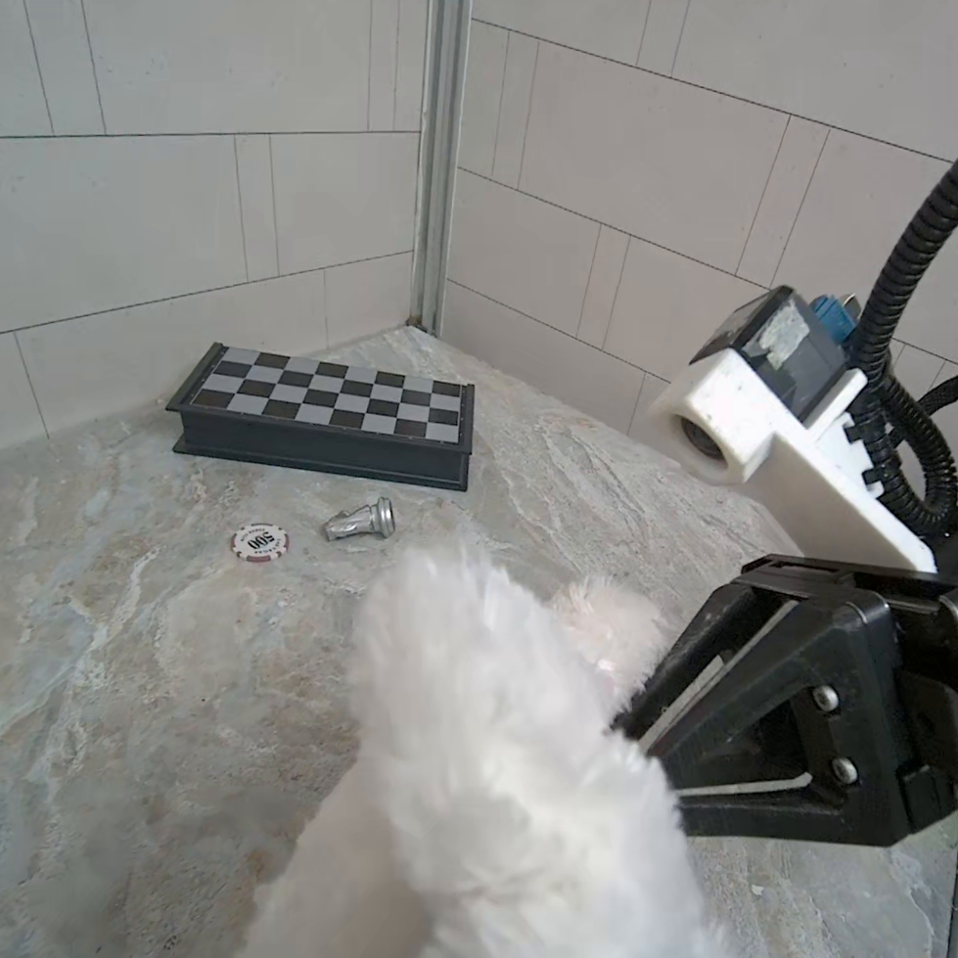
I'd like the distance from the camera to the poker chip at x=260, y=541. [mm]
Roughly 493 millimetres.
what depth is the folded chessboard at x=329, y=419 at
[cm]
Roughly 56.6 centimetres.
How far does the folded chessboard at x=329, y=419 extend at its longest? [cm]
Probably 24.9 centimetres.
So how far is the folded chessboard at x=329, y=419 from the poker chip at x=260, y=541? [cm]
12.7 centimetres or so.
